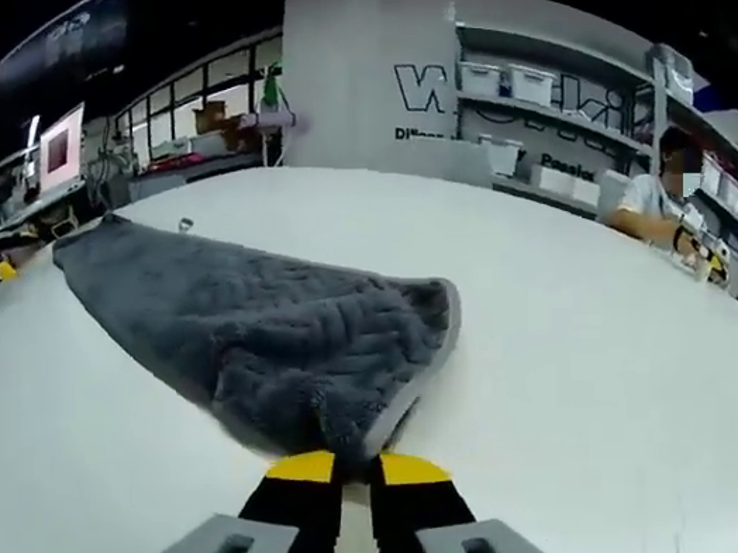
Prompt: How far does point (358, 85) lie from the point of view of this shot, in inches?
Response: around 89.9in

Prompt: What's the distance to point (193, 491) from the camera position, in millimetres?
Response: around 90mm

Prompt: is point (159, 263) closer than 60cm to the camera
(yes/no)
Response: yes

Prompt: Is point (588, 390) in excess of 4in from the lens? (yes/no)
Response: yes

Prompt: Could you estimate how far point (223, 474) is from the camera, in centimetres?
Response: around 10.1cm

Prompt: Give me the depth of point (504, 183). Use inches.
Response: around 70.3in

